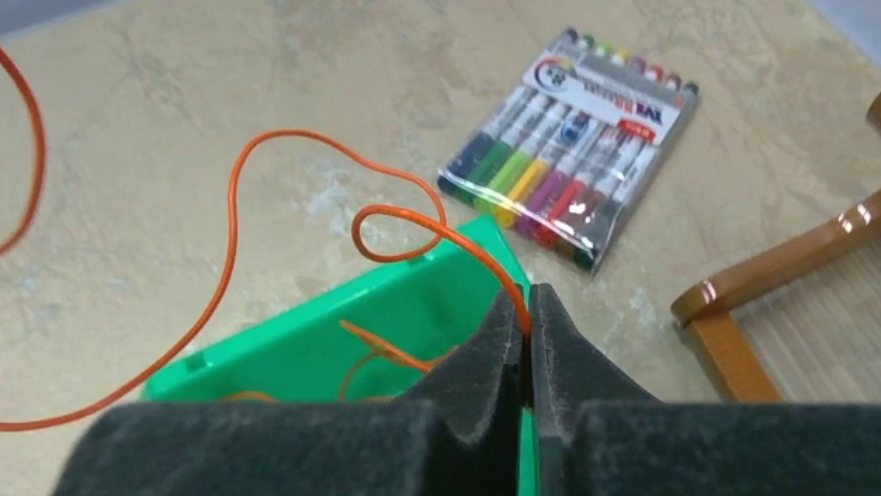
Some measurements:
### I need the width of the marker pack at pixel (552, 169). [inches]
approx. 3.9in

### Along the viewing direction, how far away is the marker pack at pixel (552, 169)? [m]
approx. 0.342m

